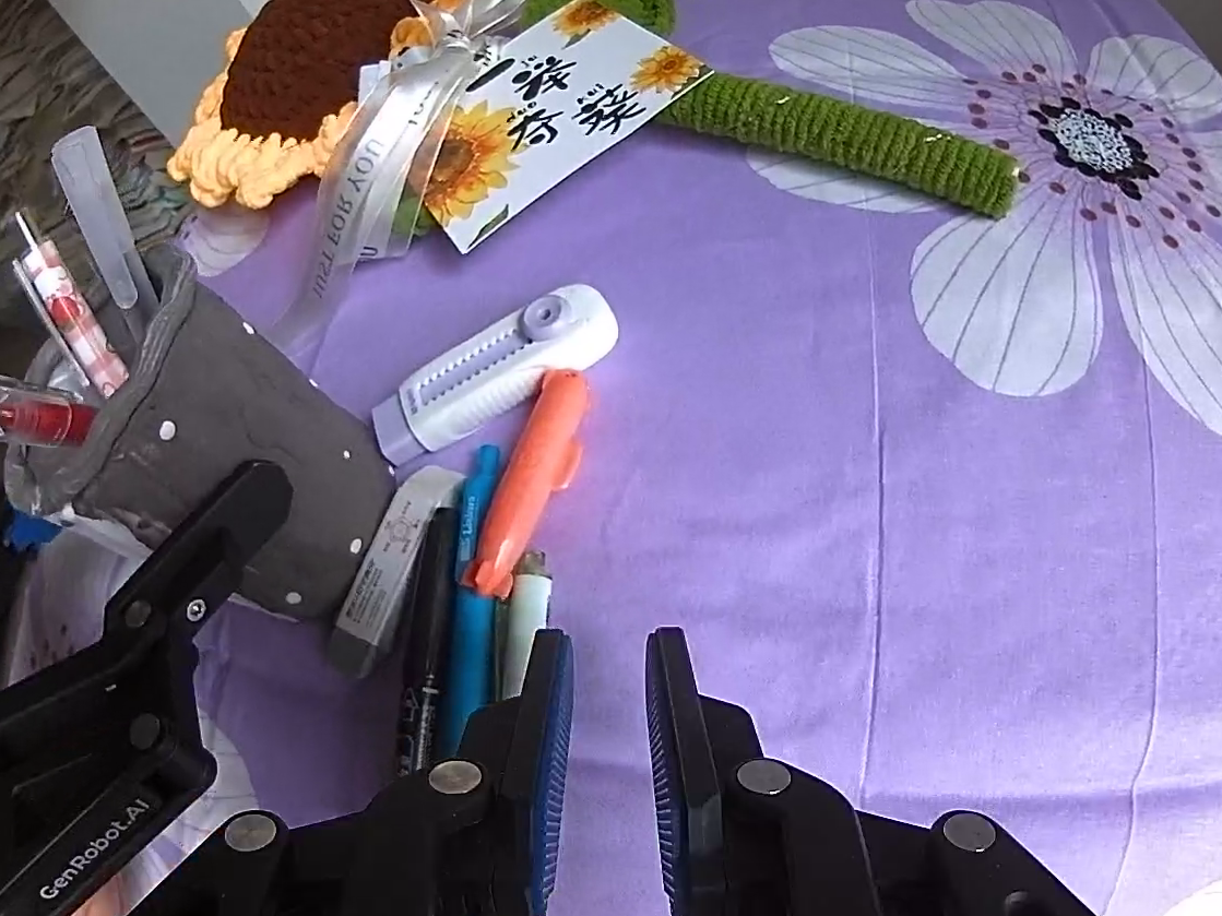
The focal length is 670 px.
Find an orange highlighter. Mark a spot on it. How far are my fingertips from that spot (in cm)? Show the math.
Where the fingertips would meet: pixel (618, 659), depth ≈ 12.9 cm
Orange highlighter: pixel (548, 453), depth ≈ 17.6 cm
Ahead = object depth - fingertip depth = 17.6 - 12.9 = 4.7 cm
Right of the fingertips ≈ -1.8 cm
Down from the fingertips ≈ -4.2 cm
Total distance = √(ahead² + right² + down²) = √(4.7² + (-1.8)² + (-4.2)²) = 6.6 cm
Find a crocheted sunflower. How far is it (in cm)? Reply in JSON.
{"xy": [269, 123], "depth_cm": 26.5}
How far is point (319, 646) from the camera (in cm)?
18.4
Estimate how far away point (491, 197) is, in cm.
21.5
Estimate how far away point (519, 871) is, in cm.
6.7
